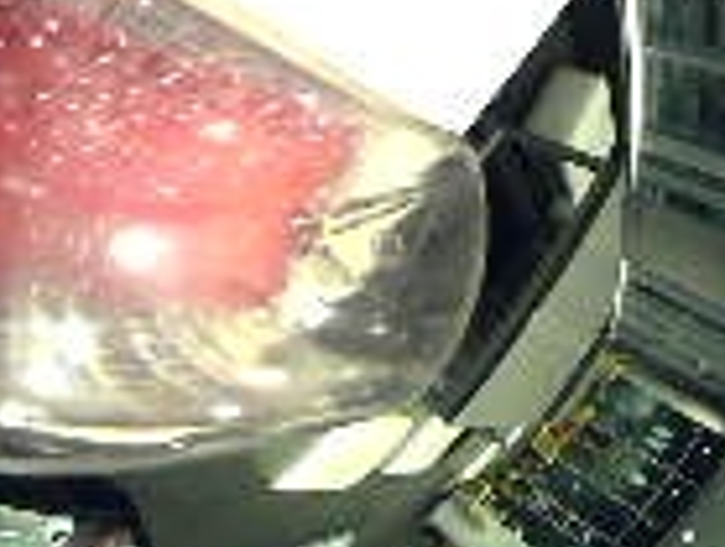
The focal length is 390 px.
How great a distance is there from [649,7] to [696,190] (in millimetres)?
1450

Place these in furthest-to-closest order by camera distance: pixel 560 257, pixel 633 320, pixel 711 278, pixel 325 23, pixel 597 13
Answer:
pixel 633 320 → pixel 711 278 → pixel 597 13 → pixel 560 257 → pixel 325 23

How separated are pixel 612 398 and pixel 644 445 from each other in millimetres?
881

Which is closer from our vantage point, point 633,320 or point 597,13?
point 597,13

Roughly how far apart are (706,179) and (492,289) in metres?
1.847

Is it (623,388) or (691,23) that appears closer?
(691,23)

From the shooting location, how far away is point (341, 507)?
2.787 metres

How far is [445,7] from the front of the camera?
348 mm

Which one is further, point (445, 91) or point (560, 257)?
point (560, 257)

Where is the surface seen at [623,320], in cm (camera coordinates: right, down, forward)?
(344.9, 83.0, 480.3)

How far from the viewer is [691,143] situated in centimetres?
209.3

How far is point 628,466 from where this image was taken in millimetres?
4988

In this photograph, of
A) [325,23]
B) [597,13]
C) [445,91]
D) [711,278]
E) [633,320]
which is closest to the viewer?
[325,23]

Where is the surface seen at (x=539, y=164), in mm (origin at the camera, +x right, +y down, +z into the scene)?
(929, -531, 1879)

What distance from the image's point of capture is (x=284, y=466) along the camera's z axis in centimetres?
155.2

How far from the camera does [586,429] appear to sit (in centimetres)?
544.2

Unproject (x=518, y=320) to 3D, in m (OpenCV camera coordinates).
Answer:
(0.443, 0.151, 1.111)

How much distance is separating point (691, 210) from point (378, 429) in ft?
9.959

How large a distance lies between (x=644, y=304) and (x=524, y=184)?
12.039ft

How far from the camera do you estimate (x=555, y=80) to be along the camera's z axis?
150.9 cm

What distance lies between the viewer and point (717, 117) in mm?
1996

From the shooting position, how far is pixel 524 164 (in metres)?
1.880

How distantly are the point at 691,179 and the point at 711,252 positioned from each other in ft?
2.364
